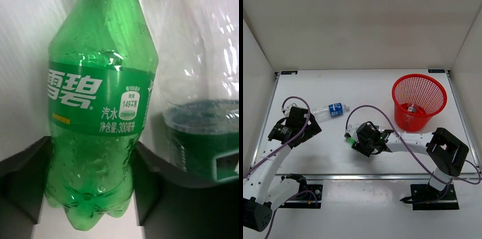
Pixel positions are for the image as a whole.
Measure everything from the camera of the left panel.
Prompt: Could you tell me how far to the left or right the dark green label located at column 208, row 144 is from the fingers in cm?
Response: right: 7.1 centimeters

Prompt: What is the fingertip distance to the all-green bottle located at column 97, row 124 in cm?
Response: 5.4 centimeters

